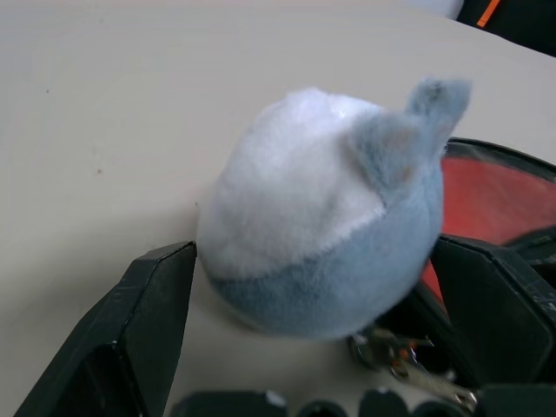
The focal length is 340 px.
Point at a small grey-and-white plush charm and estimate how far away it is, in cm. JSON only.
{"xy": [325, 239], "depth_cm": 7.0}
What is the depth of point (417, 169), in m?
0.070
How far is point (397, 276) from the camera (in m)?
0.081
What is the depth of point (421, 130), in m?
0.063
